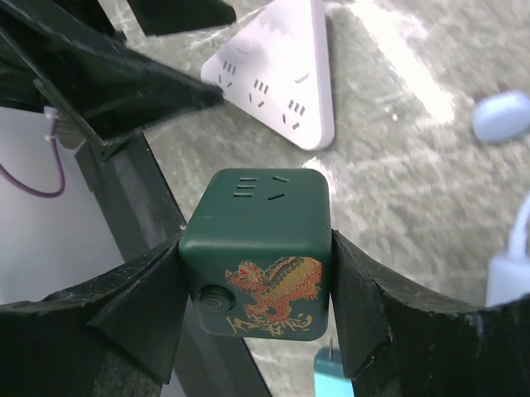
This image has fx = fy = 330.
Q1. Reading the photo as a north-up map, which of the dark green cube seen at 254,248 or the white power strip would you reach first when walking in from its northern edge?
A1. The white power strip.

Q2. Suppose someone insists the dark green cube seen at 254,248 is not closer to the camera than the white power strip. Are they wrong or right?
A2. Wrong.

